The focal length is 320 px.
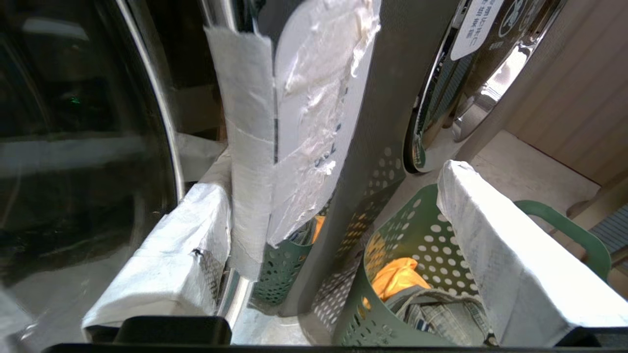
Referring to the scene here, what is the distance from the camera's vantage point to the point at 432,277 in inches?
22.86

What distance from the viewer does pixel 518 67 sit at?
47.8cm

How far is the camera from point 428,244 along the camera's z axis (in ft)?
1.843
